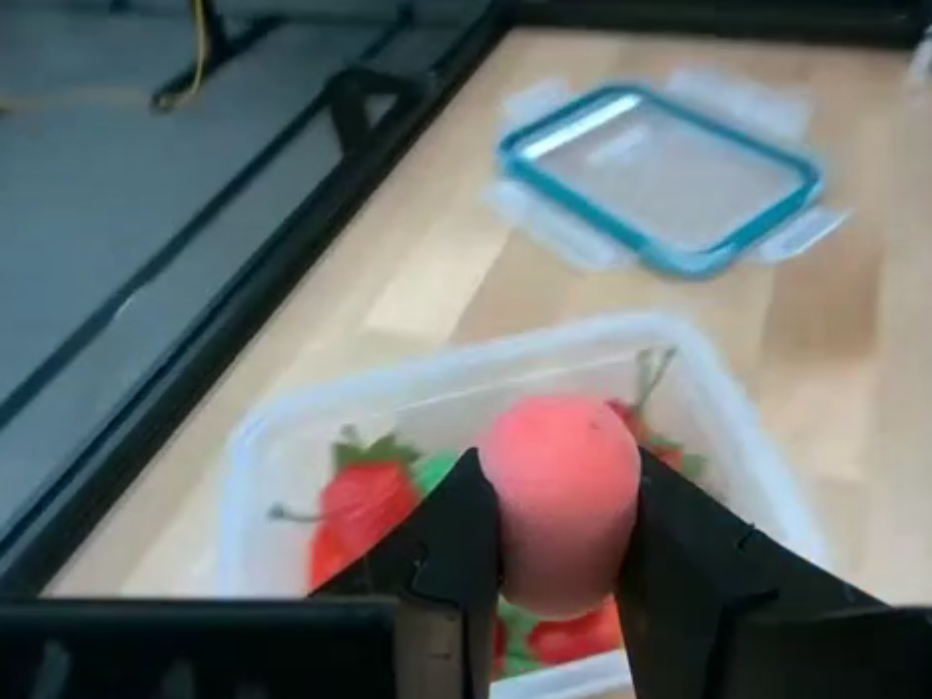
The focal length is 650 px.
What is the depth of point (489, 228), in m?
0.370
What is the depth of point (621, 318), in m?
0.245
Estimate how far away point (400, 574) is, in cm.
6.4
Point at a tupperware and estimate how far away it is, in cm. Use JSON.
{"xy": [284, 442], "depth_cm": 23.0}
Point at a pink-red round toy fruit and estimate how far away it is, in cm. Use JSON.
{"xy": [559, 500], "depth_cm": 8.4}
